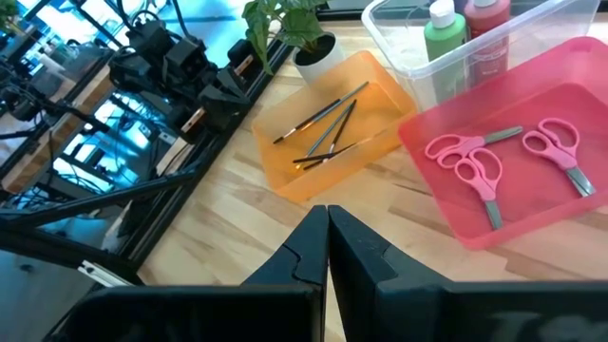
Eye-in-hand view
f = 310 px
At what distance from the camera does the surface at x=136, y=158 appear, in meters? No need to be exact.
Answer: About 2.49 m
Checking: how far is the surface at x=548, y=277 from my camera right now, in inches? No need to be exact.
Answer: About 13 in
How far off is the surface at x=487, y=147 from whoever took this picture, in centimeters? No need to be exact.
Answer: About 42 cm
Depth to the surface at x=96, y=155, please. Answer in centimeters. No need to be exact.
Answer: About 265 cm
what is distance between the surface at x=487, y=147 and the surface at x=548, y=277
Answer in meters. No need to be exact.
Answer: About 0.17 m
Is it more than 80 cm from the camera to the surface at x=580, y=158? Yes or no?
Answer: No
